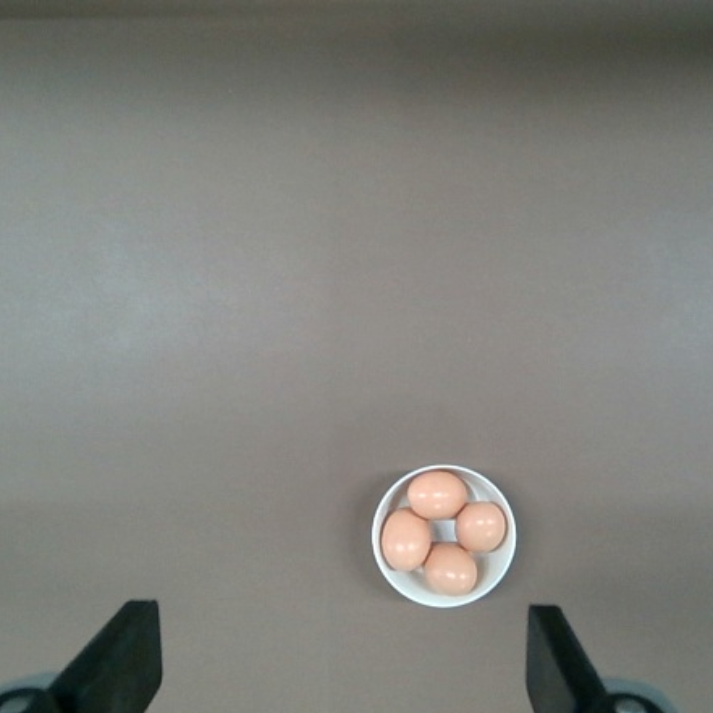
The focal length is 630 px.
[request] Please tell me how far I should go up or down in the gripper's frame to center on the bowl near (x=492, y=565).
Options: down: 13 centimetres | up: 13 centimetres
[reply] down: 13 centimetres
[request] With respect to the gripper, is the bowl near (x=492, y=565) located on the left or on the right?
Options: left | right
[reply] right
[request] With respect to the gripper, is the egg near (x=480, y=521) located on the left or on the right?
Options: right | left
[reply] right
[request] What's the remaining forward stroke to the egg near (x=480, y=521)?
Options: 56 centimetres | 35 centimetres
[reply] 35 centimetres
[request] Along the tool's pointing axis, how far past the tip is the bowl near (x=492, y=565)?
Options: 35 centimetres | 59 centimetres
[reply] 35 centimetres
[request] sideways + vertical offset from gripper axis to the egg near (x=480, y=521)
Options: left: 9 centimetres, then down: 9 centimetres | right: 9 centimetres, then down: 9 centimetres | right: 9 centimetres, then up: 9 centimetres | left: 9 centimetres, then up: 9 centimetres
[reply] right: 9 centimetres, then down: 9 centimetres
